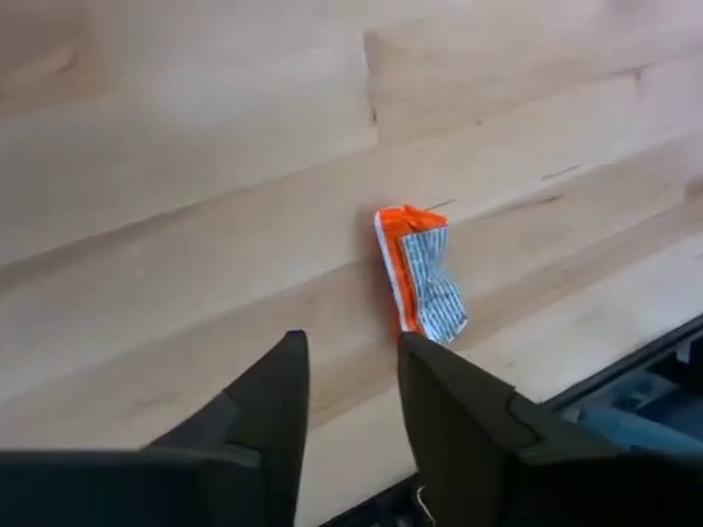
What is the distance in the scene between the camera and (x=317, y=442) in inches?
9.24

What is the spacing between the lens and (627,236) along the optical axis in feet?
0.962

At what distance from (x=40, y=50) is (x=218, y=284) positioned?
98 mm

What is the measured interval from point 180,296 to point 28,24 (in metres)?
0.101

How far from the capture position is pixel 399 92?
0.638 feet

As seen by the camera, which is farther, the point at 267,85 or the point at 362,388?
the point at 362,388

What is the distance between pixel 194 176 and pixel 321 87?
2.30 inches

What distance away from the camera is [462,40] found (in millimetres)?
200

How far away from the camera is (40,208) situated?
0.487ft

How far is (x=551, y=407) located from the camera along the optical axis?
0.308 meters

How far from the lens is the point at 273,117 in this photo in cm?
17.4

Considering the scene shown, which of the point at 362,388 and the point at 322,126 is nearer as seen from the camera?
the point at 322,126

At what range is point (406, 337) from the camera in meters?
0.104

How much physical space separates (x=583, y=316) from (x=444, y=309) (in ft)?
0.417

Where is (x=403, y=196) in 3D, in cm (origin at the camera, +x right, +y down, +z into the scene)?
(2.2, -2.9, 21.1)

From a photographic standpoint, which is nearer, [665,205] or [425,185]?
[425,185]

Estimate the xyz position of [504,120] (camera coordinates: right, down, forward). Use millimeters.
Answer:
(69, -65, 224)
